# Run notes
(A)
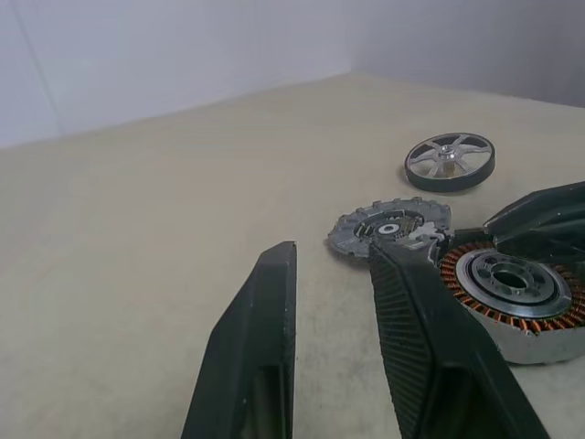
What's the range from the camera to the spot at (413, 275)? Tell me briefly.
Around 2.9 inches.
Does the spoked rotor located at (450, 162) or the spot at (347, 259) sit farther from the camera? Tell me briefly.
That's the spoked rotor located at (450, 162).
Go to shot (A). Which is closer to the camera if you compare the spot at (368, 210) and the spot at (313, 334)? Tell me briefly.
The spot at (313, 334) is nearer the lens.
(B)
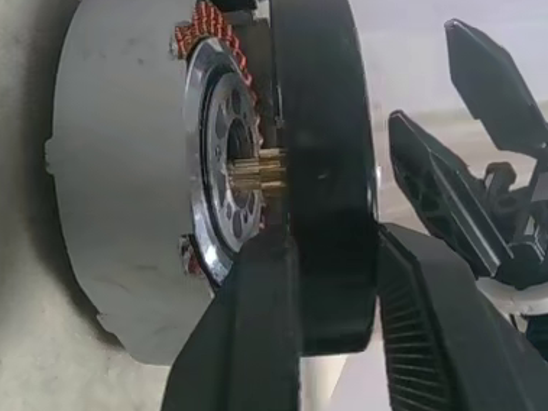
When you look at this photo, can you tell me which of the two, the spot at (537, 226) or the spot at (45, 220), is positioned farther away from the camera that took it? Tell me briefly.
The more distant is the spot at (537, 226).
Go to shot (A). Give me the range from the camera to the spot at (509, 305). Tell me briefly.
It's roughly 6.7 inches from the lens.
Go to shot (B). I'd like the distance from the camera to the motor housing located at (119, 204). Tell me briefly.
Approximately 3.8 inches.
